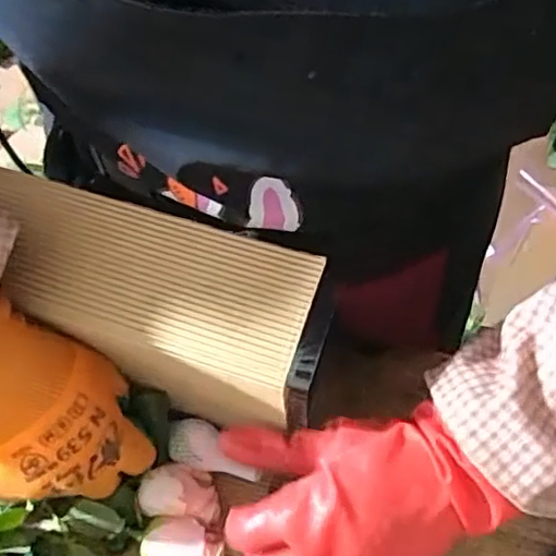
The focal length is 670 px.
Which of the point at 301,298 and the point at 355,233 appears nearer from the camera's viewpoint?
the point at 301,298

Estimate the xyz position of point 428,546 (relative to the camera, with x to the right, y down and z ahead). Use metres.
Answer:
(0.078, 0.139, 0.342)

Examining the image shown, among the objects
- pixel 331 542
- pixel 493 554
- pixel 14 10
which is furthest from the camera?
pixel 493 554

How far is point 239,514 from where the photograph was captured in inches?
13.36

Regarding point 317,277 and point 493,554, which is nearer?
point 317,277

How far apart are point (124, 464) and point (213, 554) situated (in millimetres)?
75

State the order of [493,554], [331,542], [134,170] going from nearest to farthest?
1. [331,542]
2. [134,170]
3. [493,554]

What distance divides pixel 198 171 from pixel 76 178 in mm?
151

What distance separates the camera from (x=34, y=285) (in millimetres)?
351

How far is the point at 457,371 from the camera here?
34.6 cm

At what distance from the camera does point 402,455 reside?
333mm

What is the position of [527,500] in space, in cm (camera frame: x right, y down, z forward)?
(11.6, 10.3, 30.6)

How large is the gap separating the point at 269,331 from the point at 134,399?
111 millimetres

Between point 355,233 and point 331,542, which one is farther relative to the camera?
point 355,233

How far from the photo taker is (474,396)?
325 mm

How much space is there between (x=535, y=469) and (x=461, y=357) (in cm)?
7.2

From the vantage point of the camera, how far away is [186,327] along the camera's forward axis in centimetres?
32.9

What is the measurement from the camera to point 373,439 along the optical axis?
0.338 metres

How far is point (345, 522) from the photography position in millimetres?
318

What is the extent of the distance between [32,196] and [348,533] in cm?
23.7

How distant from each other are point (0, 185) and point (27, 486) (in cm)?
15.8

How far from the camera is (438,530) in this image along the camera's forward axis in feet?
1.095

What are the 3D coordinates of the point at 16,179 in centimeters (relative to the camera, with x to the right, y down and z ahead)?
(-14.1, -5.3, 36.6)
